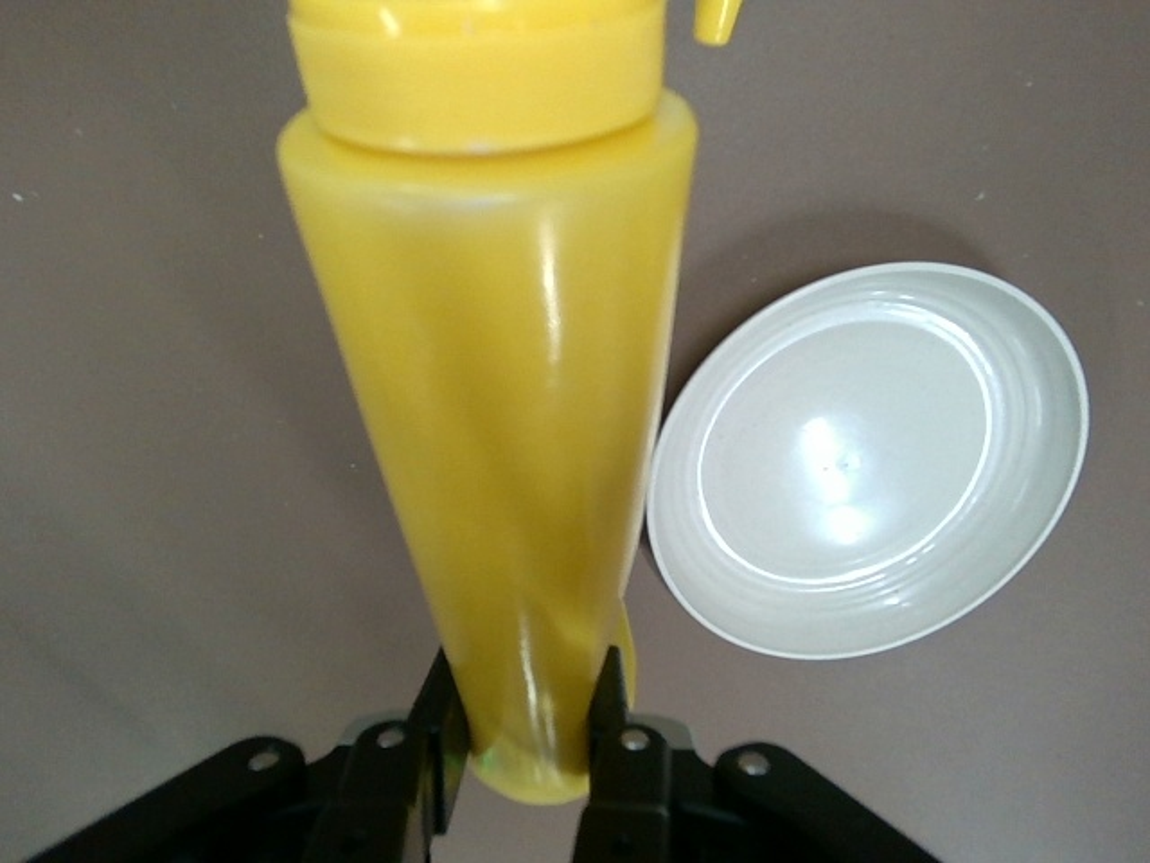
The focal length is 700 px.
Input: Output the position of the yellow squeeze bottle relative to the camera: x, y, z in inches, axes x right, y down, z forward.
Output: -0.4, -1.0, 2.6
